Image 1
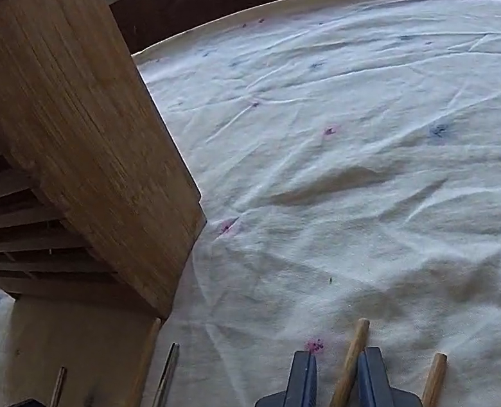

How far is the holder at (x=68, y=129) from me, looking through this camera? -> It's roughly 12.0 centimeters from the lens.
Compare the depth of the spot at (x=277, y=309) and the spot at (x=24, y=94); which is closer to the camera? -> It looks like the spot at (x=24, y=94) is nearer.
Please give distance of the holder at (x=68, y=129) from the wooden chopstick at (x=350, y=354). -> Roughly 11.8 centimeters.
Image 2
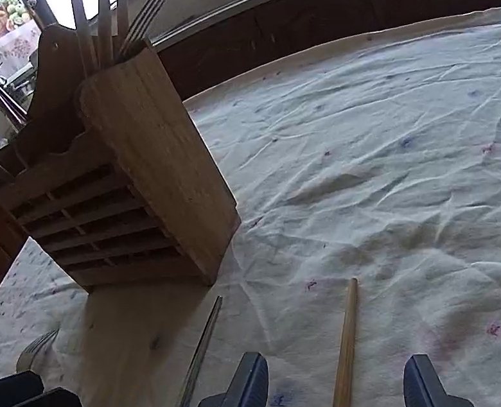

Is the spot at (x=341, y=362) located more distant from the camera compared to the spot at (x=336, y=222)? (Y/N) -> N
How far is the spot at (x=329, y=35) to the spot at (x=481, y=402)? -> Roughly 119.4 centimeters.
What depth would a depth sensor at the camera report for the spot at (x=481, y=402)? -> 11.0 centimeters from the camera.
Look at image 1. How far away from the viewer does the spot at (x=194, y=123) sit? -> It's about 26.9 centimeters away.
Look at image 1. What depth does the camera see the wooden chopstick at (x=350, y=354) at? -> It's about 11.8 centimeters away.
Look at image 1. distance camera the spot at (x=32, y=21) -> Estimated at 10.1 centimeters.
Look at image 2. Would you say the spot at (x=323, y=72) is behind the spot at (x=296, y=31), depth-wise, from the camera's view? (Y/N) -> N
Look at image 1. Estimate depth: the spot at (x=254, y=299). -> Somewhere near 15.0 centimeters.
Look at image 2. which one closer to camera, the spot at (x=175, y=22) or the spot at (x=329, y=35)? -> The spot at (x=329, y=35) is closest.
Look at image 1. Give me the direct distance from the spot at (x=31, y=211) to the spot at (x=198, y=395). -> I get 8.8 centimeters.
